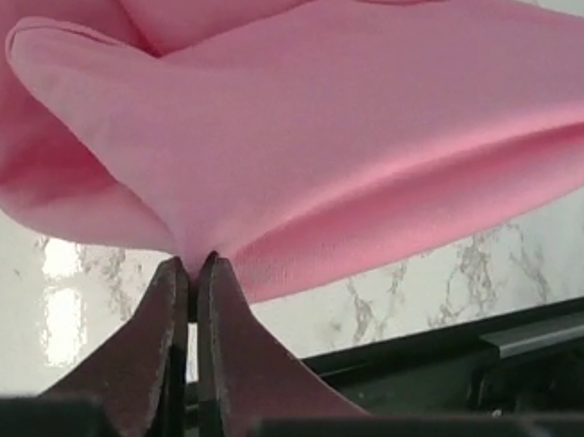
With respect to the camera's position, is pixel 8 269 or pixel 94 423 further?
pixel 8 269

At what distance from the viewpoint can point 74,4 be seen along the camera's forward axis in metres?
0.302

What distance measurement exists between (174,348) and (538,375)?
21.01 inches

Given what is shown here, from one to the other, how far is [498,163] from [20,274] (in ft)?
0.749

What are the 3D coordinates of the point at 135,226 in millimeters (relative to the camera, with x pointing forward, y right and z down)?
(244, -55, 3)

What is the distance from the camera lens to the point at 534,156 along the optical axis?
0.732 ft

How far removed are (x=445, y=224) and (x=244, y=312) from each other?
104 millimetres

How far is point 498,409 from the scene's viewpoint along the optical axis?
56.0cm

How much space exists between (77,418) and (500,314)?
1.775ft

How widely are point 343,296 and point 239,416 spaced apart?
0.383 meters

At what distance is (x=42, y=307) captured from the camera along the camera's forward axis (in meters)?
0.341

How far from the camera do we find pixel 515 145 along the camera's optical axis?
219mm

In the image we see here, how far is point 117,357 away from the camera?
3.58 inches

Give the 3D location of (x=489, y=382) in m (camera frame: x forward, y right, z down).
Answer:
(0.547, 0.145, 0.121)

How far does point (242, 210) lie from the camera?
0.498 feet

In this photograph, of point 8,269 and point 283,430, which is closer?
point 283,430

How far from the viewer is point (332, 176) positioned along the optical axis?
0.170 meters

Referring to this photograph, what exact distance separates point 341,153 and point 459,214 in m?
0.047

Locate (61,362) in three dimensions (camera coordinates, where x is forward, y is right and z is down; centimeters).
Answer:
(35.5, -11.9, 7.5)

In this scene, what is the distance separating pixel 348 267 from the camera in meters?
0.183
